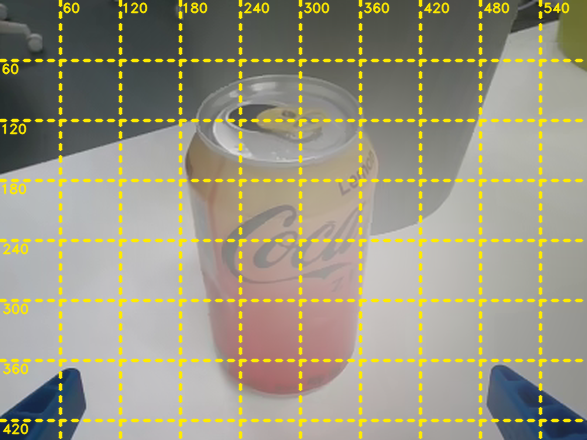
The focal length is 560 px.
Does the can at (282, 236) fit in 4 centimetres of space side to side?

no

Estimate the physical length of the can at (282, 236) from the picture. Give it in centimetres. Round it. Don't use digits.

thirteen centimetres

